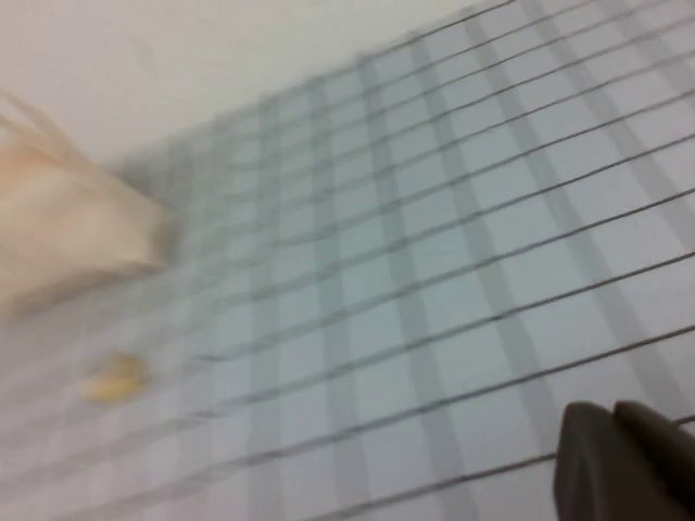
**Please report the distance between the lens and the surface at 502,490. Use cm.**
I'd say 29.8 centimetres.

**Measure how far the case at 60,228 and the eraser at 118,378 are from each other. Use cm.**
13.6 centimetres or so.

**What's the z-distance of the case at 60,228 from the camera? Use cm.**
Maybe 51.8 centimetres.

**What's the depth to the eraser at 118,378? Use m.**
Roughly 0.465 metres.

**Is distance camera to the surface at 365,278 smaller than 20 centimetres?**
nope

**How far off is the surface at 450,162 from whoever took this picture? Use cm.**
Somewhere near 46.2 centimetres.

